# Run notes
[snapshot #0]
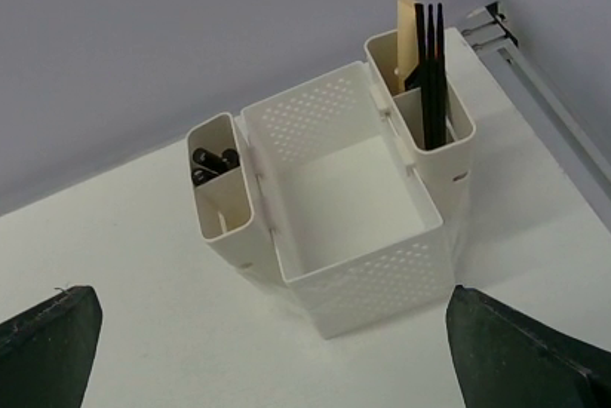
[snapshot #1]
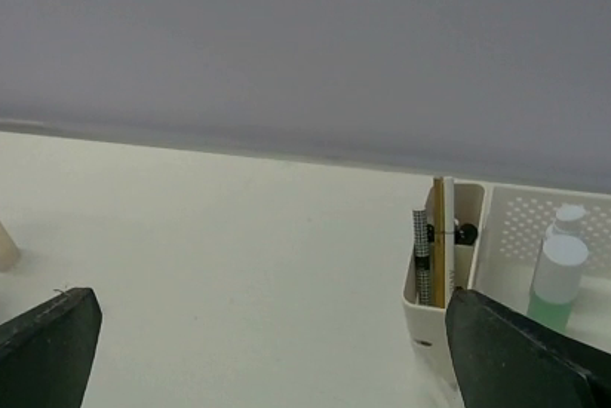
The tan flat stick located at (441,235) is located 29.8cm from the end effector's fingertips.
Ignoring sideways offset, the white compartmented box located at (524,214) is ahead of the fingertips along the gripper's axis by 25.5cm.
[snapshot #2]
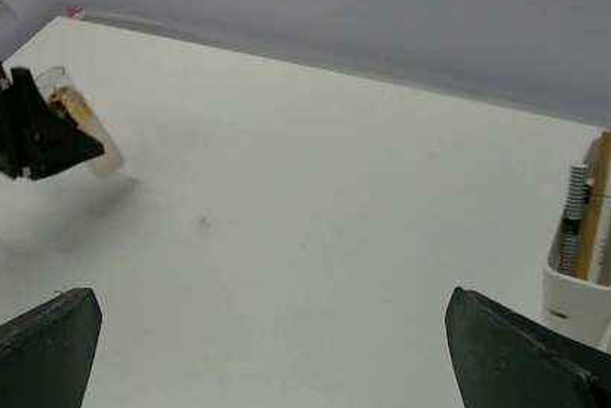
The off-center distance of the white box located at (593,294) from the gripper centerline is 18.7cm to the right.
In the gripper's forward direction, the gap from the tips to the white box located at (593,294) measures 10.5cm.
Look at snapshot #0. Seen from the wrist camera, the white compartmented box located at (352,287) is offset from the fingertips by 6.0cm to the right.
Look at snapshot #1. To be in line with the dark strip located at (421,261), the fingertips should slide 10.9cm to the right.
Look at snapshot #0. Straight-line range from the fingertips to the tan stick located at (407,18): 35.2cm.
